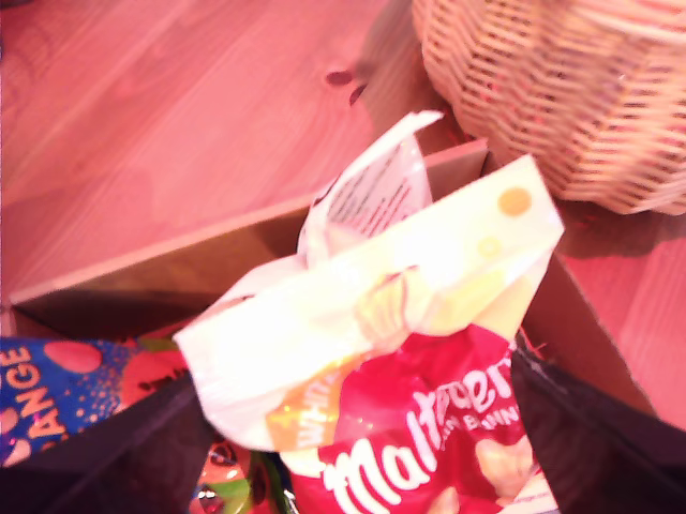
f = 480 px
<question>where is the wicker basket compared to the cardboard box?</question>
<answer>the wicker basket is on the floor next to the cardboard box, just behind its right corner.</answer>
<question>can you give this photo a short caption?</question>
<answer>gripper reaching for a maltesers bag in a box</answer>
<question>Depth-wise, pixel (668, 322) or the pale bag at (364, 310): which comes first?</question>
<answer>pale bag at (364, 310)</answer>
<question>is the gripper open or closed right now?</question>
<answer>the gripper is open, with its dark fingers apart on either side of the picture.</answer>
